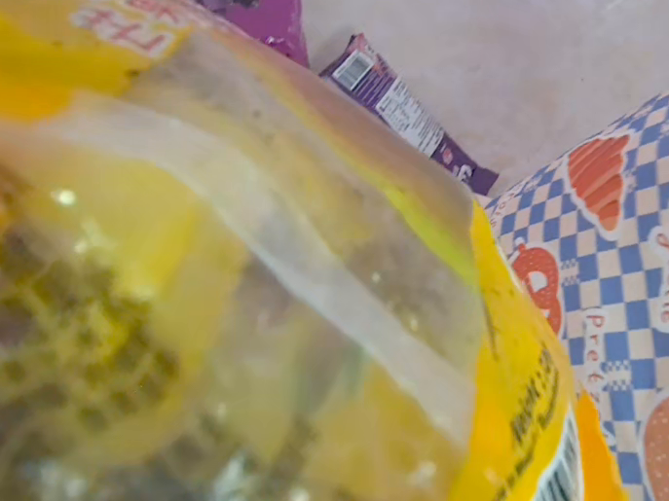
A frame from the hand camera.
Q: How far apart are pixel (602, 119) and pixel (611, 185) in real space, point to point?
A: 38 centimeters
Q: Say which is more distant from the camera: pixel (437, 42) or pixel (627, 283).
A: Pixel (437, 42)
Q: Looking at this photo, what's the depth of pixel (602, 119)?
A: 63 centimeters
Q: Is pixel (635, 392) or is pixel (417, 39) the farther one from the camera?
A: Pixel (417, 39)
Q: How far is pixel (627, 283) from pixel (417, 39)?
A: 35 centimeters
Q: Estimate the distance from the camera to pixel (611, 185).
A: 30 centimeters
Q: Estimate the camera's range to pixel (631, 453).
A: 27 centimeters
